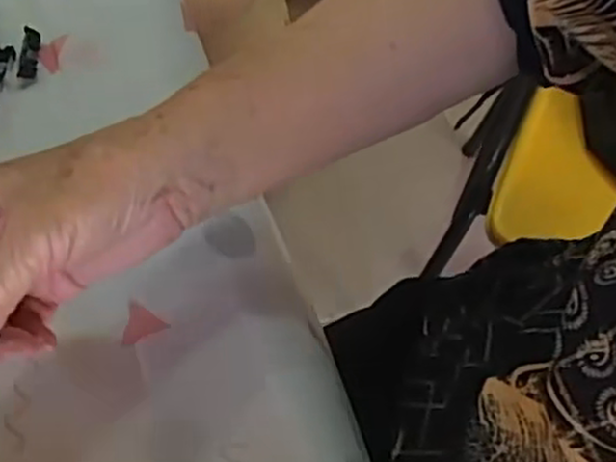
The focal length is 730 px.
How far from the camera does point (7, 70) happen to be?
42.7cm

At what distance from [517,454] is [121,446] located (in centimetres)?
17.5

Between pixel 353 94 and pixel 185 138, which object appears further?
pixel 353 94

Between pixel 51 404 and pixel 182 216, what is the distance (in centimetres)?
12.2

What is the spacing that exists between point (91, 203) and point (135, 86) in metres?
0.192

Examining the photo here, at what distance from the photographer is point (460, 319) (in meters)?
0.421

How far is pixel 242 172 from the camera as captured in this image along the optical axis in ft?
1.042

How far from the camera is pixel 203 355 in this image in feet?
1.170

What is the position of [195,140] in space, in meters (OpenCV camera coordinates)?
(-0.046, -0.036, 0.290)

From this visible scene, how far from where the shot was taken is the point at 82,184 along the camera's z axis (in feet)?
0.866

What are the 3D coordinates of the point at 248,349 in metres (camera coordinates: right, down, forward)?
(-0.031, 0.059, 0.363)

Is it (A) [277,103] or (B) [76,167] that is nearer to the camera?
(B) [76,167]

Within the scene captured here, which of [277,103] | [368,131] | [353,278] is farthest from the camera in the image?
[353,278]

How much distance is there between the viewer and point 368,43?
0.337 m

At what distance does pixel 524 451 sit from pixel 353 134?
0.157m

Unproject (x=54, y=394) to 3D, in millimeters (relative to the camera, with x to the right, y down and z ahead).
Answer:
(-125, 81, 343)

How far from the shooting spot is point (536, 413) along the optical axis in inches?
12.98

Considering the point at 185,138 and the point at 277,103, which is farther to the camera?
the point at 277,103

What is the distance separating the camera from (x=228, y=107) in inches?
11.90

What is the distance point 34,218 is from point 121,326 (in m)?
0.117

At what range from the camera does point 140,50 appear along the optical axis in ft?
1.472

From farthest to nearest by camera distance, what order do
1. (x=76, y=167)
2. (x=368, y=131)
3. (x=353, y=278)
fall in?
1. (x=353, y=278)
2. (x=368, y=131)
3. (x=76, y=167)

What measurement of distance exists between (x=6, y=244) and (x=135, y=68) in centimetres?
21.5
